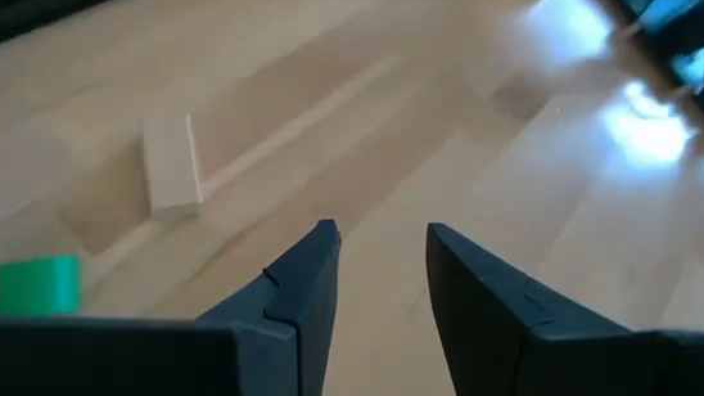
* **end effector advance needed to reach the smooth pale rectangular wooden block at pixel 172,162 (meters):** 0.144
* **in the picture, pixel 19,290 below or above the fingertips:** below
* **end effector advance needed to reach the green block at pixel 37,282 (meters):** 0.087
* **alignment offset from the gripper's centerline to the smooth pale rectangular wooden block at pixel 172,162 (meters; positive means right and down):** -0.115, +0.028
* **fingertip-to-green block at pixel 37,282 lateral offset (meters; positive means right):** -0.172
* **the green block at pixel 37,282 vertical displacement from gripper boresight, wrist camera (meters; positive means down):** +0.075
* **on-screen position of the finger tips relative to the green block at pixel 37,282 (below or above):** above
